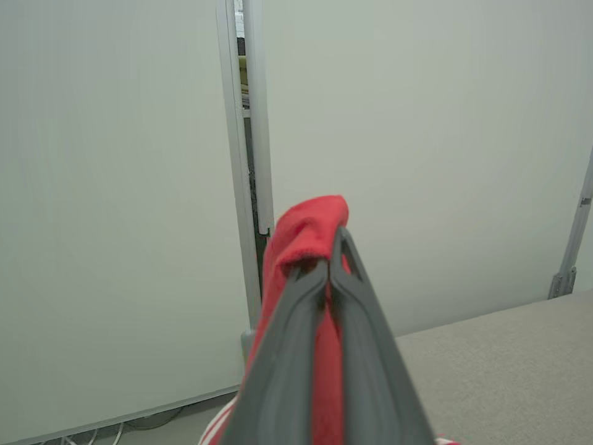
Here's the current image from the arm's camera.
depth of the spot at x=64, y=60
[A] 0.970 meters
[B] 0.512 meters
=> B
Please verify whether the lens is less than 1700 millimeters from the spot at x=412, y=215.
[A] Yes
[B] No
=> A
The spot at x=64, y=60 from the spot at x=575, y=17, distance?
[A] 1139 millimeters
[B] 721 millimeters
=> A
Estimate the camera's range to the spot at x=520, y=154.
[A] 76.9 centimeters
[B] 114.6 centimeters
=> A
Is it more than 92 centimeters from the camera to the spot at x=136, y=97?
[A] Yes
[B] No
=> B
